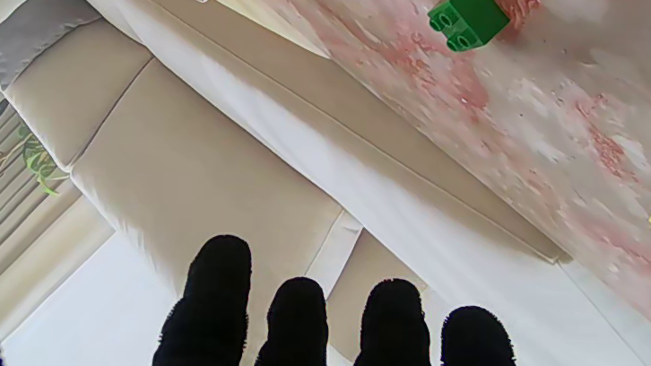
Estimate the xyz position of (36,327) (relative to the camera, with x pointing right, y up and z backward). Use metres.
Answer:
(-0.377, -0.189, -0.589)

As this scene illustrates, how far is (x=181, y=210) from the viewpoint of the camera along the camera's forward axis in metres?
0.600

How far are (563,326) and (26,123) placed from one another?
0.726 meters

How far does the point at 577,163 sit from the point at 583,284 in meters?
0.212

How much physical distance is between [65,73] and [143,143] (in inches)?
7.68

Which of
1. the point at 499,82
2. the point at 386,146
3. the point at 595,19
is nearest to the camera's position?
the point at 595,19

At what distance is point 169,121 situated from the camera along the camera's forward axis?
25.41 inches

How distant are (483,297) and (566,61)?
0.306 metres

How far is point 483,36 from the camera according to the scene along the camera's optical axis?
0.277 metres

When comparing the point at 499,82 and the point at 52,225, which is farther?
the point at 52,225

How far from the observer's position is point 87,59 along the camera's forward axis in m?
0.698

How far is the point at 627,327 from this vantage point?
19.21 inches

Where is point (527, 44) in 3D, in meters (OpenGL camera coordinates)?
(0.106, 0.074, -0.282)

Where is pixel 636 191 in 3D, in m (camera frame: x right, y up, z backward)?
(0.180, -0.005, -0.316)

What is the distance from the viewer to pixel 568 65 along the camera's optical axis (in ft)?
0.885

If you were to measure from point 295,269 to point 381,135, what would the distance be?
0.610 feet

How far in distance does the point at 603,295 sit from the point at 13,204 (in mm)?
714

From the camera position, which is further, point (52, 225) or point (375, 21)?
point (52, 225)

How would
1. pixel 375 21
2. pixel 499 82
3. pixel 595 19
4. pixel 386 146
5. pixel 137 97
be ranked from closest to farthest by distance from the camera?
pixel 595 19 → pixel 499 82 → pixel 375 21 → pixel 386 146 → pixel 137 97

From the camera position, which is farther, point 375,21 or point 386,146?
point 386,146

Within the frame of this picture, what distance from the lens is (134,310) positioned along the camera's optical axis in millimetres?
588

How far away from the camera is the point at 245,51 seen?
66.7 cm

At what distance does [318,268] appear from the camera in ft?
1.863
